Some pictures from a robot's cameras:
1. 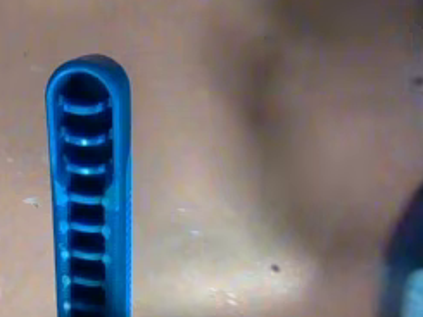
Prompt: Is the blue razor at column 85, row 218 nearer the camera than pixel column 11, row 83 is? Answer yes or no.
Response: Yes

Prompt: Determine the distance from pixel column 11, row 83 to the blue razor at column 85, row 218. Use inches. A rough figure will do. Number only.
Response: 3

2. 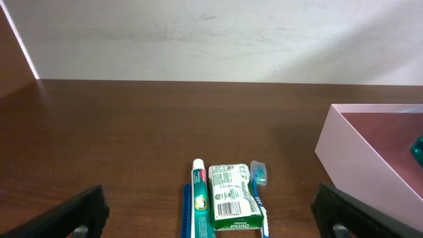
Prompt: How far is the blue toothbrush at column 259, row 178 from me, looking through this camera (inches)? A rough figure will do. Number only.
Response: 12

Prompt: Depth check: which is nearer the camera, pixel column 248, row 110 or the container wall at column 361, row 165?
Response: container wall at column 361, row 165

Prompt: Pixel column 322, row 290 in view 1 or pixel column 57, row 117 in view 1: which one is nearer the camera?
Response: pixel column 57, row 117 in view 1

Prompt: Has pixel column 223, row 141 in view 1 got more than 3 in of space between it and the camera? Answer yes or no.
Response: Yes

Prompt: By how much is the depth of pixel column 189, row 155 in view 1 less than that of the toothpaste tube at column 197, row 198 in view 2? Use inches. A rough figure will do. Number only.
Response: 5

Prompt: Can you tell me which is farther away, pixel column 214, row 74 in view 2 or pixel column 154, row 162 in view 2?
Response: pixel column 214, row 74 in view 2

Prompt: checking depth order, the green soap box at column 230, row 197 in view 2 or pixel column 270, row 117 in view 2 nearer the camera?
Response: green soap box at column 230, row 197 in view 2

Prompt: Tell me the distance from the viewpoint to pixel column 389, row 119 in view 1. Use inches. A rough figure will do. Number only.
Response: 6

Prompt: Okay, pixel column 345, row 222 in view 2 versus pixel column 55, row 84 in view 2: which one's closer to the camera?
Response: pixel column 345, row 222 in view 2

